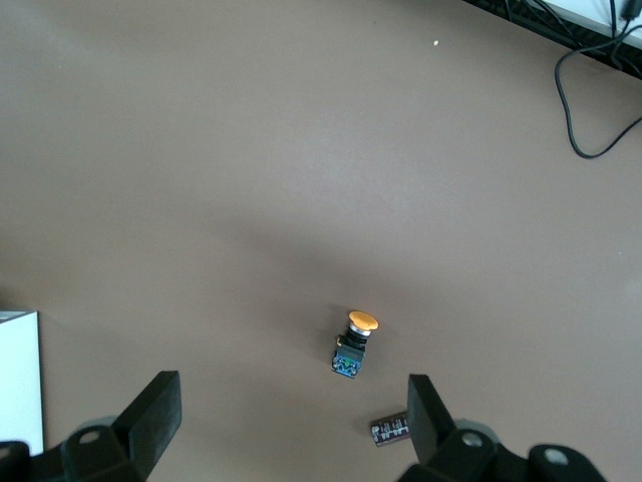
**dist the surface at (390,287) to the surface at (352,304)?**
about 0.055 metres

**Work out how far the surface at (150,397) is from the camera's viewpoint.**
about 0.128 metres

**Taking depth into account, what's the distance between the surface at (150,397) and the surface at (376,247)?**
about 0.401 metres

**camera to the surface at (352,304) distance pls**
about 0.515 metres

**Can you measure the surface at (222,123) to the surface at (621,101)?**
about 0.495 metres

